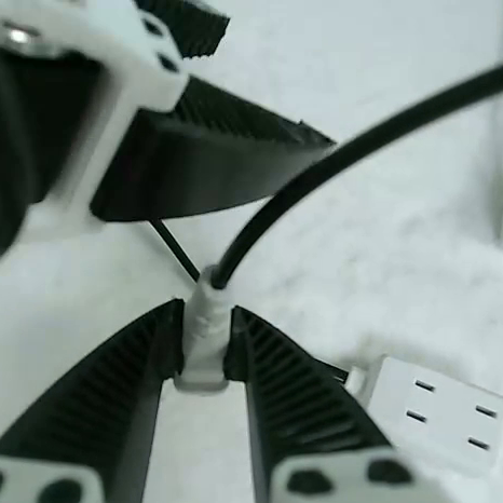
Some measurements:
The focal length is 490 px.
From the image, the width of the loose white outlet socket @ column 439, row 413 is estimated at 32 millimetres.
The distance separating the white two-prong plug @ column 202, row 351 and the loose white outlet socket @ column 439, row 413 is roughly 108 millimetres.
